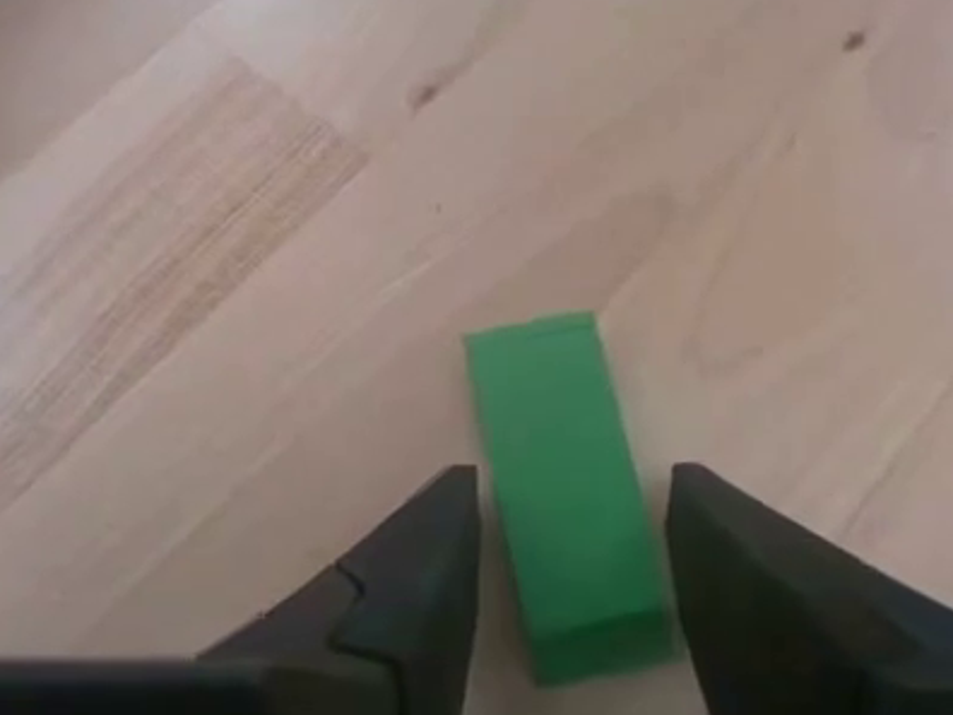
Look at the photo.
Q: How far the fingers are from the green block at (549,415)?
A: 0.017m
